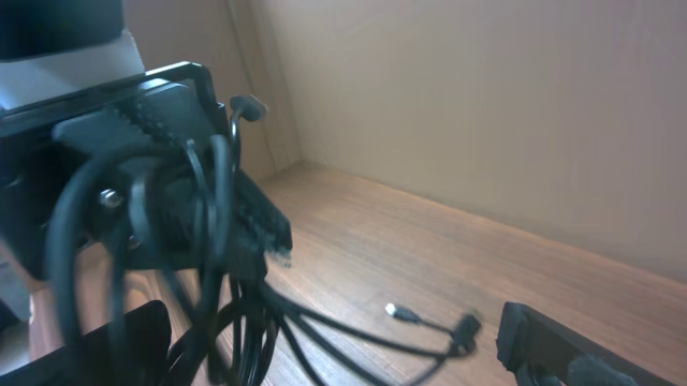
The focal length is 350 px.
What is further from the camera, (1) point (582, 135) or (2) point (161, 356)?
(1) point (582, 135)

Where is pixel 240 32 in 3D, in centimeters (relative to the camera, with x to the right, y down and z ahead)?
(-27.3, -44.2, 95.8)

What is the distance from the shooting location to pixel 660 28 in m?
0.411

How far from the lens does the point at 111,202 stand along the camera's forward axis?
4.88 inches

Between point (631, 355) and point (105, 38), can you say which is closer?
point (105, 38)

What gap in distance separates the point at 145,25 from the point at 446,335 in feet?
3.007

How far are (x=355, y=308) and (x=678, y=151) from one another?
0.496 metres

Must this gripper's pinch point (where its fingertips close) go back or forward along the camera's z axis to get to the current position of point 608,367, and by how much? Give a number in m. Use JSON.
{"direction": "back", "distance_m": 0.034}

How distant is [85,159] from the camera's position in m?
0.112

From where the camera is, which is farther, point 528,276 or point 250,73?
point 250,73

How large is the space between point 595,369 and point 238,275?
101 millimetres

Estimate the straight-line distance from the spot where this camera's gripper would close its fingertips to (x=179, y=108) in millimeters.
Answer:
99

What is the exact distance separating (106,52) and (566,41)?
0.564 metres

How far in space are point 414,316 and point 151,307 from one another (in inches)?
19.84

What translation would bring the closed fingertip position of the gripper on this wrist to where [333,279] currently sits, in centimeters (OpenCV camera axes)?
(-1.2, 12.6, 54.9)

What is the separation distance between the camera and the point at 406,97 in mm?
741

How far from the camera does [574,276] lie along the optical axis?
1.774 feet

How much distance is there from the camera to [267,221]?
12.5cm

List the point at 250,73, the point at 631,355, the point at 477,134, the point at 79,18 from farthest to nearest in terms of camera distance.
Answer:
the point at 250,73 > the point at 477,134 > the point at 631,355 > the point at 79,18

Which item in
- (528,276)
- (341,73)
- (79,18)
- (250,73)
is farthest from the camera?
(250,73)

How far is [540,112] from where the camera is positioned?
1.817ft

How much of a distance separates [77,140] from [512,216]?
0.710m

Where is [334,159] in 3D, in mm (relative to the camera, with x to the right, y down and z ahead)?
(-16, -99, 1045)

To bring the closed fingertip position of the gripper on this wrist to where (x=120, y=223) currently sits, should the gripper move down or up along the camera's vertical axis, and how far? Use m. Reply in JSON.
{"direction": "up", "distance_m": 0.023}

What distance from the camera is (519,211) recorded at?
66.3 cm

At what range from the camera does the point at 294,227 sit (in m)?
0.822

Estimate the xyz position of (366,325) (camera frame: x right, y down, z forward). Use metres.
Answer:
(0.041, 0.206, 0.537)
